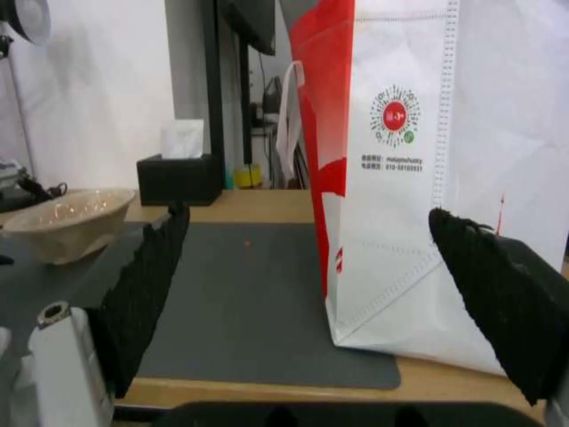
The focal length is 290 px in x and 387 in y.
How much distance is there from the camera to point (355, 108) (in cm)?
29.4

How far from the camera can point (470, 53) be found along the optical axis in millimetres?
261

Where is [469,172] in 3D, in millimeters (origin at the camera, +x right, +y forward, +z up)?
(172, 269, 29)

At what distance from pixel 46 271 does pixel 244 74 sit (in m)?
1.122

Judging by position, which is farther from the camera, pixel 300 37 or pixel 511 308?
pixel 300 37

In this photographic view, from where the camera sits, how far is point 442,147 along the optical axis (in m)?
0.274

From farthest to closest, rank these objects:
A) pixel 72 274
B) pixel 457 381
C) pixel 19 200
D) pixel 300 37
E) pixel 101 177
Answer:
pixel 101 177, pixel 19 200, pixel 72 274, pixel 300 37, pixel 457 381

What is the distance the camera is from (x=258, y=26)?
45.72 inches

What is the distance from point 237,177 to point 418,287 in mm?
947

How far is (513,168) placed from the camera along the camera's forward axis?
0.845ft

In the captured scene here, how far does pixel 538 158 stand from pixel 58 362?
33.6cm

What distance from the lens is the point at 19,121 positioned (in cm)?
93.9

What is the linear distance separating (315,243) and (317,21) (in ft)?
1.069

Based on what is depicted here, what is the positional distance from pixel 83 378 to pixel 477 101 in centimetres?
31.4

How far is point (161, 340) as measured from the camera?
360mm

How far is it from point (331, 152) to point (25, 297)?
492 millimetres

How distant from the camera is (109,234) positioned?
1.836 feet

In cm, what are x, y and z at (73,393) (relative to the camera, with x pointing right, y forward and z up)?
(-4.5, 6.0, -2.8)

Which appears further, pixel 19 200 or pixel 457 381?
pixel 19 200

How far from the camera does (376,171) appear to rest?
0.293 meters

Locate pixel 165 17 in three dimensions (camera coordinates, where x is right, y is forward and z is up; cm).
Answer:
(-36.2, 86.0, 44.2)

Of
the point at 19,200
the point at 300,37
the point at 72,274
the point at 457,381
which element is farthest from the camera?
the point at 19,200
